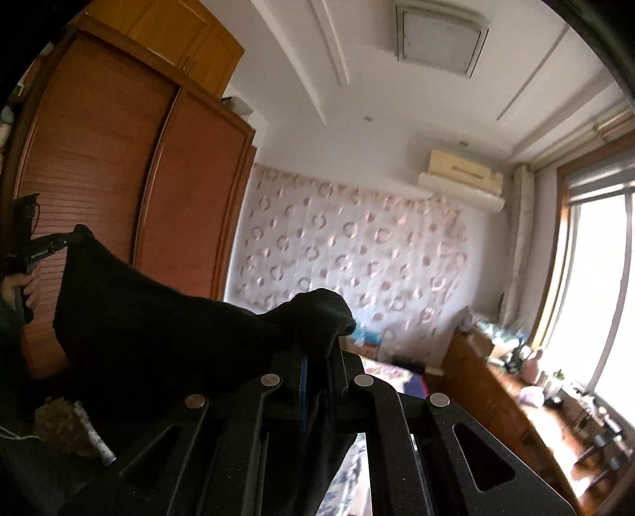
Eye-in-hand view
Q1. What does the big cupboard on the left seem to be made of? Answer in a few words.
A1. Reddish-brown wood

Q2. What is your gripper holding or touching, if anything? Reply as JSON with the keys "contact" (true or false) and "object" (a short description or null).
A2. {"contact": true, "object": "black cloth"}

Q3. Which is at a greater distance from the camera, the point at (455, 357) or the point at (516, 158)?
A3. The point at (455, 357).

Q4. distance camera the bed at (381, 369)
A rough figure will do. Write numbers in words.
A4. One hundred sixty-eight centimetres.

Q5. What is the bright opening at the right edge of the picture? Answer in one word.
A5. Window

